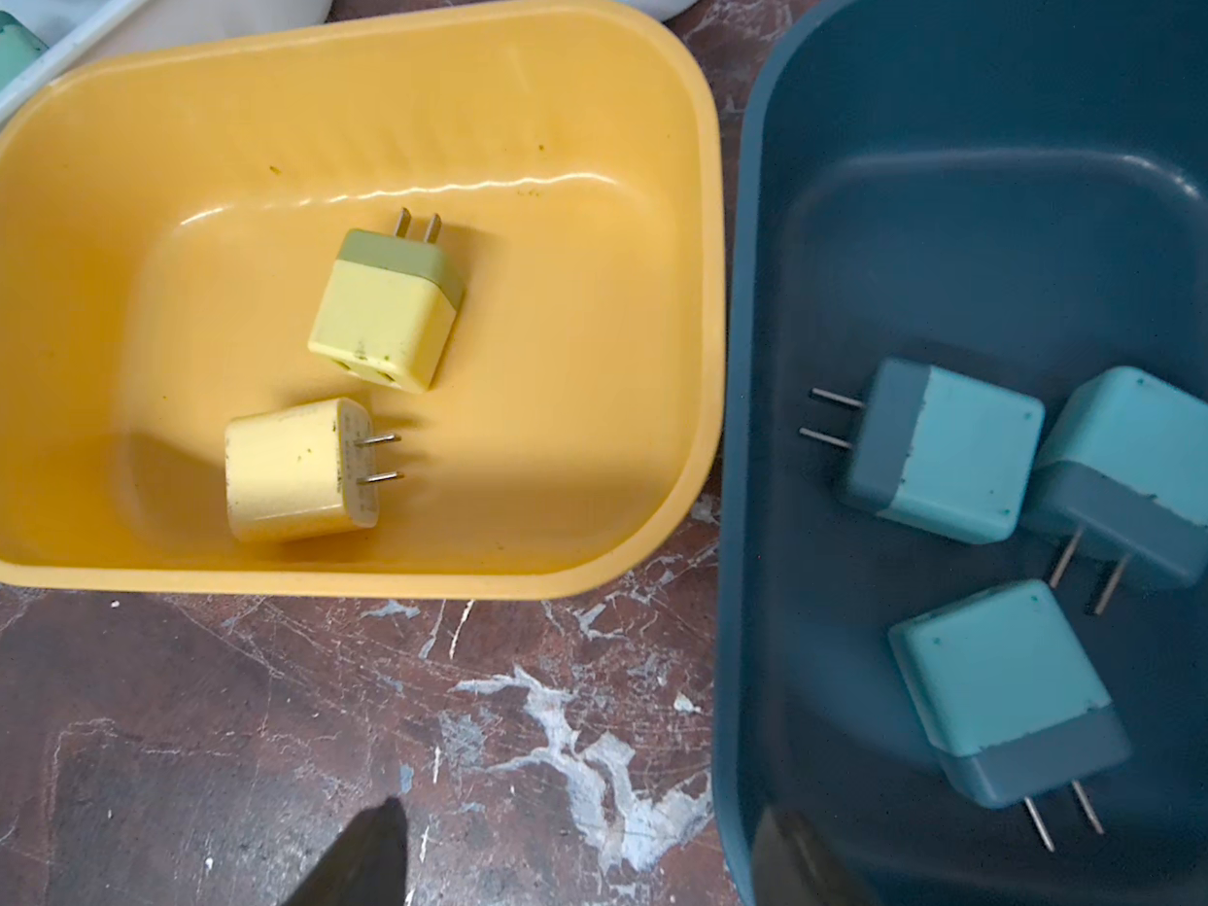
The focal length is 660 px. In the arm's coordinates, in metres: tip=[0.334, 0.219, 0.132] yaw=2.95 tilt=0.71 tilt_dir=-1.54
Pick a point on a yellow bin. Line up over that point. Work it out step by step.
Yellow bin: pixel (322, 47)
Spot straight below the gripper: (649, 717)
Gap right in the image ≈ -0.094 m
Gap up in the image ≈ 0.193 m
Image right, in the arm's axes = (cos(yaw), sin(yaw)) = (cos(2.95), sin(2.95)) = (-0.982, 0.190)
Image up, in the arm's axes = (-sin(yaw), cos(yaw)) = (-0.190, -0.982)
Move = gap right · image right + gap up · image up = -0.094 · (-0.982, 0.190) + 0.193 · (-0.190, -0.982) = (0.056, -0.207) m
New position = tip + move = (0.334, 0.219) + (0.056, -0.207) = (0.390, 0.012) m
Distance to move = √(0.056² + (-0.207)²) = 0.214 m
Lined up already (within 0.02 m)? 0.214 ≥ 0.02, so no
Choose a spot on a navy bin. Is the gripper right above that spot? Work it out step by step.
Navy bin: pixel (1078, 77)
Spot straight below the gripper: (649, 717)
Gap right in the image ≈ 0.134 m
Gap up in the image ≈ 0.178 m
Image right, in the arm's axes = (cos(yaw), sin(yaw)) = (cos(2.95), sin(2.95)) = (-0.982, 0.190)
Image up, in the arm's axes = (-sin(yaw), cos(yaw)) = (-0.190, -0.982)
Move = gap right · image right + gap up · image up = 0.134 · (-0.982, 0.190) + 0.178 · (-0.190, -0.982) = (-0.165, -0.149) m
New position = tip + move = (0.334, 0.219) + (-0.165, -0.149) = (0.169, 0.070) m
Distance to move = √((-0.165)² + (-0.149)²) = 0.222 m
Lined up (within 0.02 m)? 0.222 ≥ 0.02, so no
